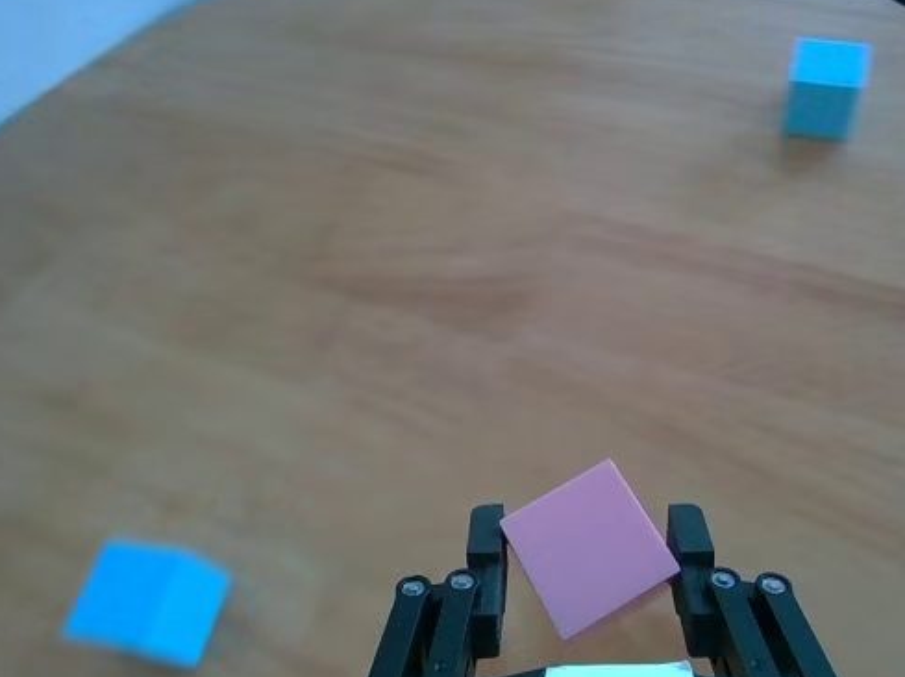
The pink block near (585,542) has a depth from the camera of 16.5cm.
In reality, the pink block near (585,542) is 3.0cm wide.
